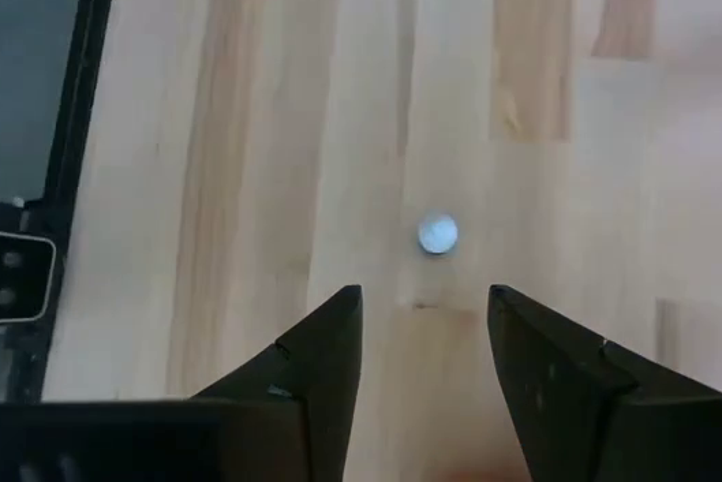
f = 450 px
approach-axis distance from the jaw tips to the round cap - 120 mm
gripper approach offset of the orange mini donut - not in the image
